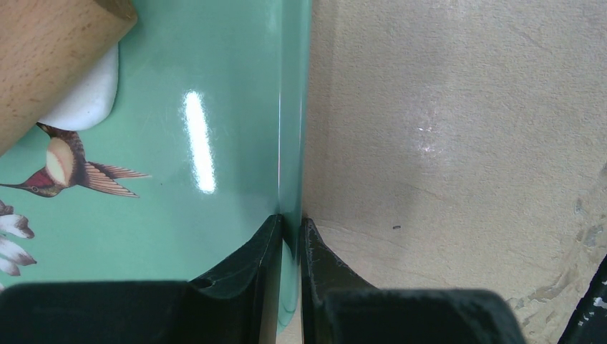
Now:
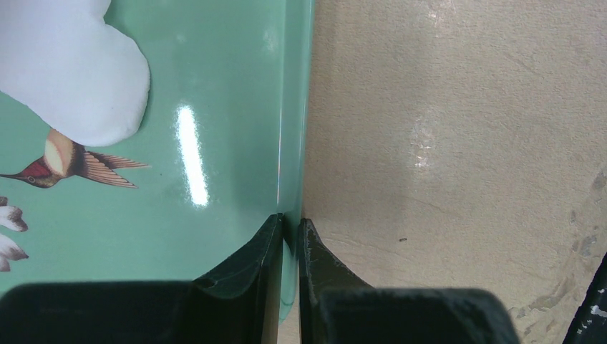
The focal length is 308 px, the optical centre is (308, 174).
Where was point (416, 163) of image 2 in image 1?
[411, 147]
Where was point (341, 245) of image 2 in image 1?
[332, 232]
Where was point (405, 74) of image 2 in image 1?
[399, 49]
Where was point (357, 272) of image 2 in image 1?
[349, 260]
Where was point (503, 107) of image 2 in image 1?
[506, 85]
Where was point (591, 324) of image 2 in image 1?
[593, 316]
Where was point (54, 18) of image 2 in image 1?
out of view
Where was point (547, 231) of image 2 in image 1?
[550, 220]
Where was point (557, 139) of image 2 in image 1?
[564, 121]
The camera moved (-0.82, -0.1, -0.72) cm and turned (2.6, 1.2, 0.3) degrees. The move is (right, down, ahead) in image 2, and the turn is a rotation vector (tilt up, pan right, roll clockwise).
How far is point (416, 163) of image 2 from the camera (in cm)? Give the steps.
Same point in image 1: (411, 147)
Lens distortion: small
Without the rotation = (411, 147) rotated by (-2.6, -1.2, -0.3) degrees = (403, 161)
Shift in x = 403 − 416 = -13 px
Pixels from centre = 403 − 308 = 95 px
Depth = (focal length × move right − pixels from centre × move ahead) ÷ shift = (308 × (-0.82) − 95 × (-0.72)) ÷ (-13) = (-252.56 − (-68.4)) ÷ (-13) = -184.16 ÷ (-13) = 14.2 cm
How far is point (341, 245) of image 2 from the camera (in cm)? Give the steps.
Same point in image 1: (332, 232)
Lens distortion: small
Without the rotation = (332, 232) rotated by (-2.6, -1.2, -0.3) degrees = (326, 246)
Shift in x = 326 − 341 = -15 px
Pixels from centre = 326 − 308 = 18 px
Depth = (focal length × move right − pixels from centre × move ahead) ÷ shift = (308 × (-0.82) − 18 × (-0.72)) ÷ (-15) = (-252.56 − (-12.96)) ÷ (-15) = -239.6 ÷ (-15) = 16.0 cm
